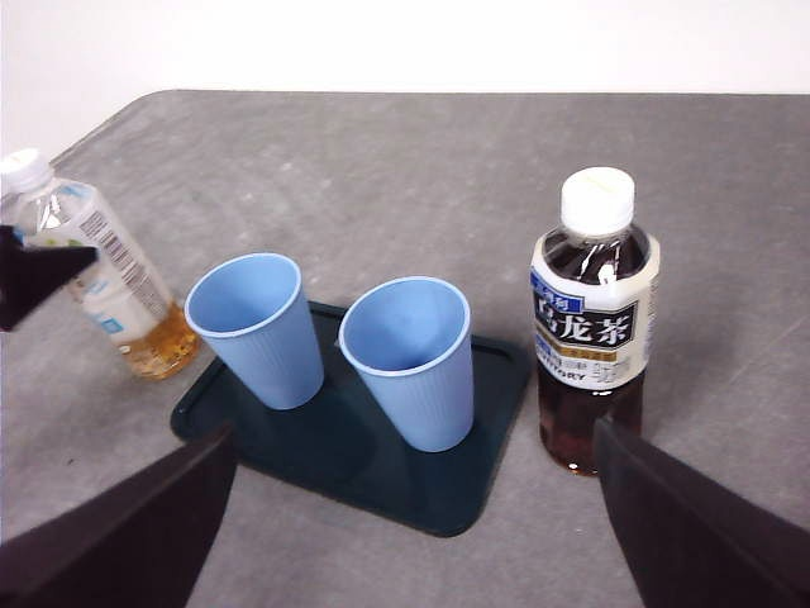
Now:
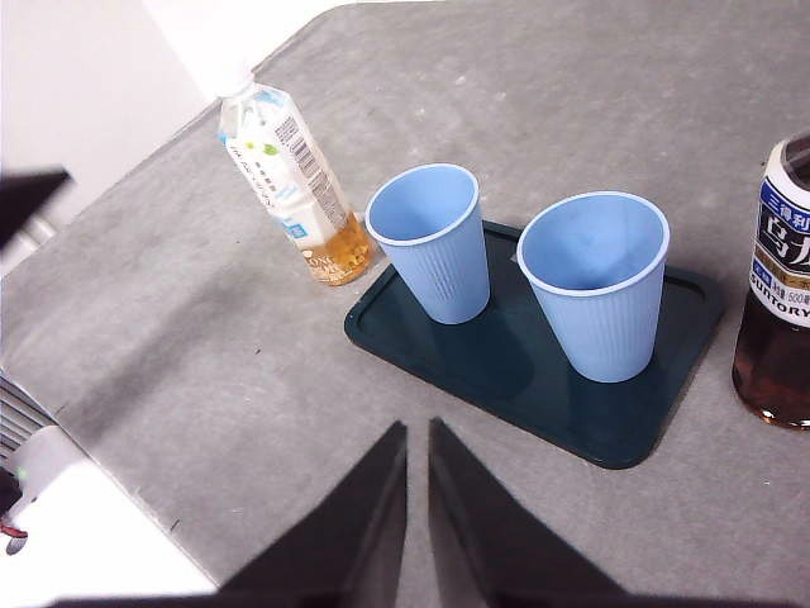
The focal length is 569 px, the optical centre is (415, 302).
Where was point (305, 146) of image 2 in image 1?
[116, 239]
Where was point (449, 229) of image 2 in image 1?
[274, 318]
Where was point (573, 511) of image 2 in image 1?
[413, 586]
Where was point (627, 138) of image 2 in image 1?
[440, 222]
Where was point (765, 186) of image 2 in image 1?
[532, 275]
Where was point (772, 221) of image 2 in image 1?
[542, 302]
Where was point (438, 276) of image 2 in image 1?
[267, 364]
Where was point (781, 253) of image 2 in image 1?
[553, 329]
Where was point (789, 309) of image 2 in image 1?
[567, 374]
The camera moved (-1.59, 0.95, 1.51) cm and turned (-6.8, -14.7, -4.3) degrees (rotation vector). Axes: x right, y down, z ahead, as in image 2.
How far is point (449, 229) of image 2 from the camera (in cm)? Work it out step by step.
Match in image 1: (274, 318)
Lens distortion: small
Corrected for the turn = (274, 318) rotated by (6.8, 14.7, 4.3) degrees = (424, 246)
Disparity in x = 424 − 449 = -25 px
Pixels from centre = 424 − 415 = 9 px
Depth = (focal length × move right − pixels from centre × move ahead) ÷ disparity = (569 × (-1.59) − 9 × 1.51) ÷ (-25) = (-904.71 − 13.59) ÷ (-25) = -918.3 ÷ (-25) = 36.7 cm
